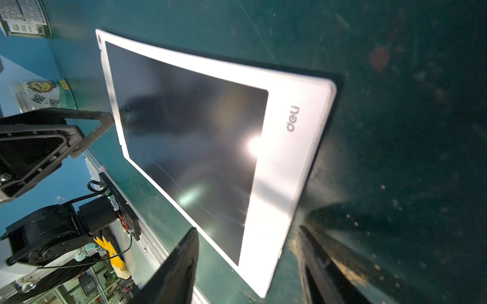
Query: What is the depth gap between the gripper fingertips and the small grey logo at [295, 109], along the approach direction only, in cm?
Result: Approx. 1.5 centimeters
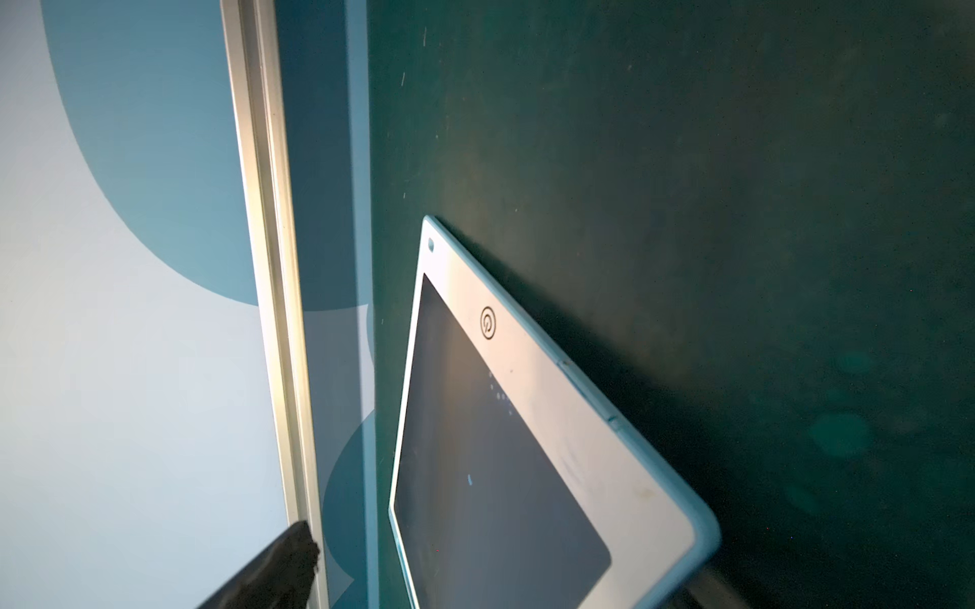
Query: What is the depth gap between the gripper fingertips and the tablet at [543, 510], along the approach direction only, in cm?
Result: Approx. 1.5 centimeters
